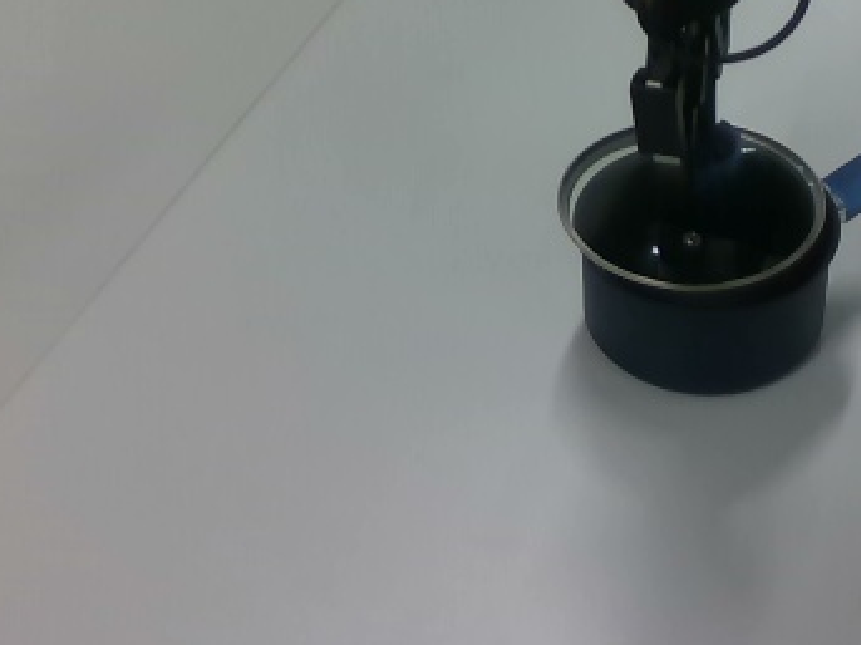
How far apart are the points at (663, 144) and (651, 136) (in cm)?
0.9
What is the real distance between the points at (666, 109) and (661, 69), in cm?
2.3
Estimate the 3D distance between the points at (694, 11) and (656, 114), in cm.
6.2
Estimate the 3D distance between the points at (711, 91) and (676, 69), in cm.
9.2
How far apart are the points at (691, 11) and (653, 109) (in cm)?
5.8
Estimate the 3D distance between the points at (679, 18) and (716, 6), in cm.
2.2
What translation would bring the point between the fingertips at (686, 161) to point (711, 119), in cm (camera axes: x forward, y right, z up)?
0.7, 1.7, 2.7
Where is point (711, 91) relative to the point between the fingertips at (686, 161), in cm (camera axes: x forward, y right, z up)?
-0.4, 1.5, 4.4
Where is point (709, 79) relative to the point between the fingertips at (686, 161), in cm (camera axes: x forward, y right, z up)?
-1.0, 1.3, 5.1
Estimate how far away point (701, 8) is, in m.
0.845
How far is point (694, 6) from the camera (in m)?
0.844
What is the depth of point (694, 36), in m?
0.877
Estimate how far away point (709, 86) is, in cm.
95.3
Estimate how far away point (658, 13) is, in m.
0.850
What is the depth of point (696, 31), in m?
0.881
